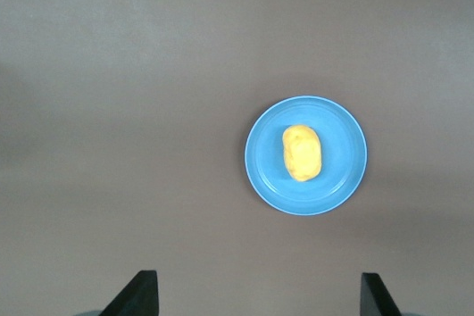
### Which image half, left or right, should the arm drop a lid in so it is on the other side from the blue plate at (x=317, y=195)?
left

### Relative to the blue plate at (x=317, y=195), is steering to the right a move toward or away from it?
toward

